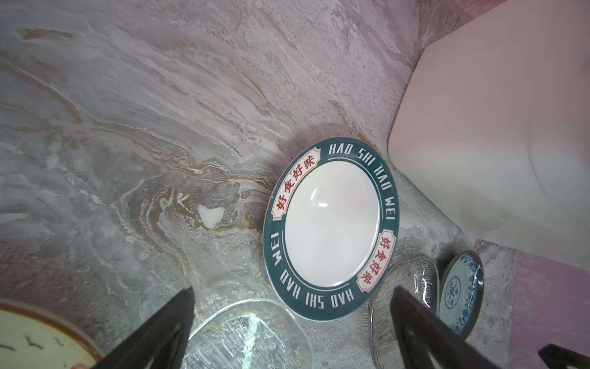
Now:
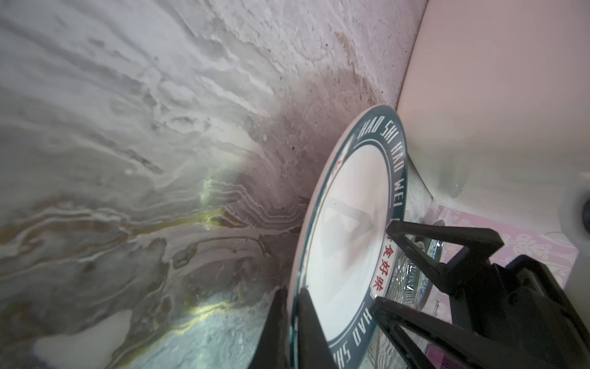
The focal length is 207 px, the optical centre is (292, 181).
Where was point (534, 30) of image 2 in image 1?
[463, 88]
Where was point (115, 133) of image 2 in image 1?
[230, 141]
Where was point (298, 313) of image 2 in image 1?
moved
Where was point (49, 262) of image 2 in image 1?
[206, 179]
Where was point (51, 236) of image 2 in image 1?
[208, 171]
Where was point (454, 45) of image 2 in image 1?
[423, 99]
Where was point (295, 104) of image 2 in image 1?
[302, 135]
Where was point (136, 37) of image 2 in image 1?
[240, 111]
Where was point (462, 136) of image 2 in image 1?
[428, 157]
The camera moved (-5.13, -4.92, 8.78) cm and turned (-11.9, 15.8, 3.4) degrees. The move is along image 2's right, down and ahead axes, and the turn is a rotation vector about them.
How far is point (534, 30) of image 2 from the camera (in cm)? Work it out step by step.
In image 1: (463, 88)
Lens distortion: small, but non-square pixels can throw off triangulation
Depth ≈ 13.2 cm
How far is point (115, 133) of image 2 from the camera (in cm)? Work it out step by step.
In image 1: (230, 141)
Lens distortion: small
Without the rotation = (230, 141) rotated by (11.9, -15.8, -3.4) degrees = (148, 91)
Disparity in y = 91 - 133 = -42 px
Pixels from centre = 91 - 181 = -90 px
Depth = (focal length · move down - pixels from centre · move ahead) / disparity = (207 · (-4.92) - (-90) · 8.78) / (-42) = (-1018.44 - (-790.2)) / (-42) = -228.24 / (-42) = 5.4 cm
